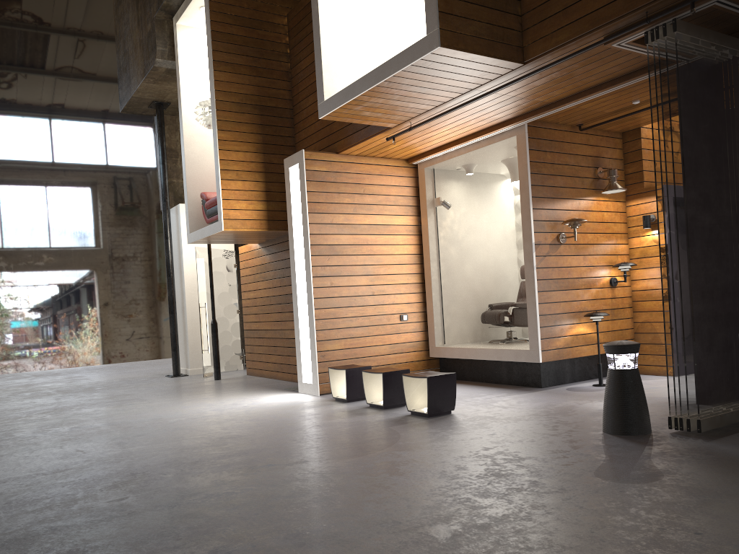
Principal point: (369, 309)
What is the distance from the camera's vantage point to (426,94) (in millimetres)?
6088

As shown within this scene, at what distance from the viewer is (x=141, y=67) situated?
10715 millimetres

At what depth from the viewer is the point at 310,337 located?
8.06m

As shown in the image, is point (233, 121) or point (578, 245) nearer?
point (578, 245)

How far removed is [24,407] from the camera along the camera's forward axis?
28.7 feet

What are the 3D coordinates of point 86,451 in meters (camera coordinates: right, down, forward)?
(-2.39, 1.21, 5.41)

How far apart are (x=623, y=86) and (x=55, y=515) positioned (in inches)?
229

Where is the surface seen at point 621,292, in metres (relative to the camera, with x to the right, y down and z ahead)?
(3.16, -0.21, 8.00)

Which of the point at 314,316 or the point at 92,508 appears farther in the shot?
the point at 314,316

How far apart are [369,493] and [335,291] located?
4650 millimetres

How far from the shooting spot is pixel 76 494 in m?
4.07

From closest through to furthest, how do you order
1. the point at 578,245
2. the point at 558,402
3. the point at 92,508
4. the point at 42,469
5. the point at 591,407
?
the point at 92,508, the point at 42,469, the point at 591,407, the point at 558,402, the point at 578,245

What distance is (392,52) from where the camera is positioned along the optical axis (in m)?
7.02

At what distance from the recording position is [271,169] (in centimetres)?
900

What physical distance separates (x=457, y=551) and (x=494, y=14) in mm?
4384

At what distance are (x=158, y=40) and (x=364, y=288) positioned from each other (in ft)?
17.3

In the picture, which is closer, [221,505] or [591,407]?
[221,505]

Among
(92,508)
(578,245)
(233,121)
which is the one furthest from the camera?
(233,121)

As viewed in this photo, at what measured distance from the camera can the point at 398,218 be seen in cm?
871

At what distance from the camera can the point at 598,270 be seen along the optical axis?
25.5ft

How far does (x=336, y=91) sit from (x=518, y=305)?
366cm

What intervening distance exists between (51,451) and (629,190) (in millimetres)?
7073

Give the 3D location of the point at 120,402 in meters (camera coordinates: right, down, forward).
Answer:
(-3.35, 1.26, 8.62)
